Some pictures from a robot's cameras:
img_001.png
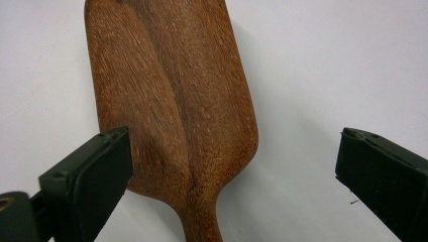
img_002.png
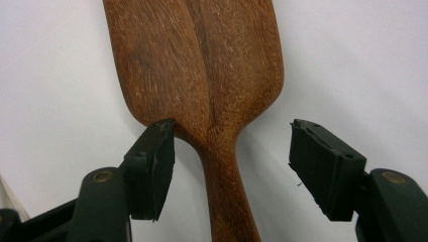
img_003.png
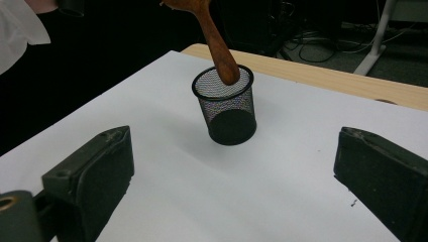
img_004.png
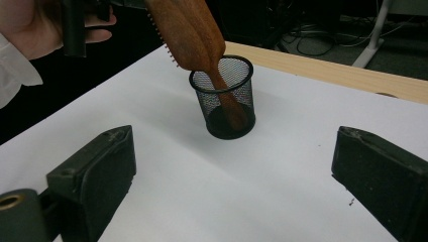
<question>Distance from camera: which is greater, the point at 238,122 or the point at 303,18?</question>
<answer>The point at 303,18.</answer>
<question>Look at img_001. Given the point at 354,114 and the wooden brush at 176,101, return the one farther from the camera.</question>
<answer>The point at 354,114.</answer>
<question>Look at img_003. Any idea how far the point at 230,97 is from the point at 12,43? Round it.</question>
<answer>Approx. 25 cm.</answer>
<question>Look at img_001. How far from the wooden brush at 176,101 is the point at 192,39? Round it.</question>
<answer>Approx. 3 cm.</answer>
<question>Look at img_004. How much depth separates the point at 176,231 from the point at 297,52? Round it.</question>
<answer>Approx. 137 cm.</answer>
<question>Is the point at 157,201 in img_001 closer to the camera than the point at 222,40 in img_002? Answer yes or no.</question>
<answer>No.</answer>
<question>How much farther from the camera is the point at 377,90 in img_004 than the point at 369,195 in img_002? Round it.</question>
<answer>32 cm.</answer>
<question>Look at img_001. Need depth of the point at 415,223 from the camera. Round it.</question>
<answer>Approx. 6 cm.</answer>
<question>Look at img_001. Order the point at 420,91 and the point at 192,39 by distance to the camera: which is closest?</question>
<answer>The point at 192,39.</answer>
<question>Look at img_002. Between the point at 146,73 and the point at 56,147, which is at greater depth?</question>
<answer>The point at 56,147.</answer>
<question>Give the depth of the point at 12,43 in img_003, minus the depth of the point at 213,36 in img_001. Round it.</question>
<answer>12 cm.</answer>
